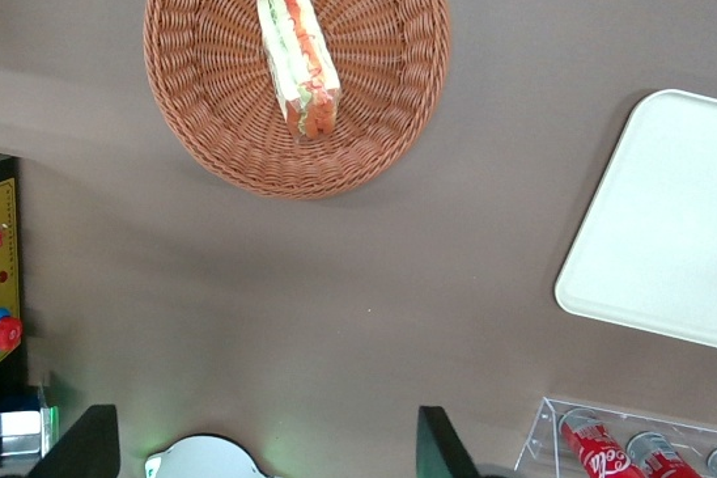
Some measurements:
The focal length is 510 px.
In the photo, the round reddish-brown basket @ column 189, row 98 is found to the left of the gripper.
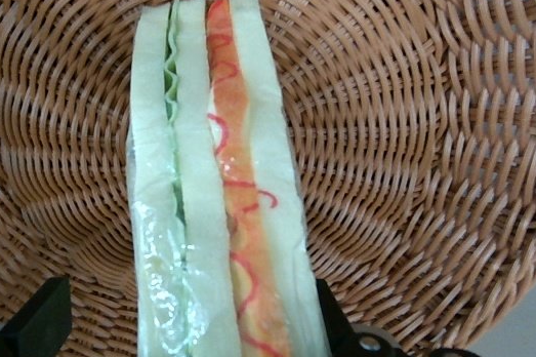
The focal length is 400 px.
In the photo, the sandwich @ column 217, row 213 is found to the right of the gripper.
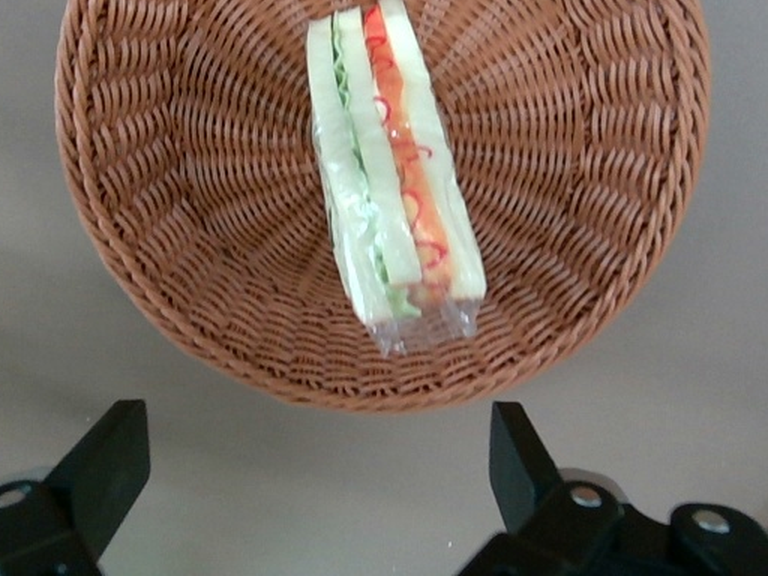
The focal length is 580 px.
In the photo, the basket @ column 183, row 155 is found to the left of the gripper.
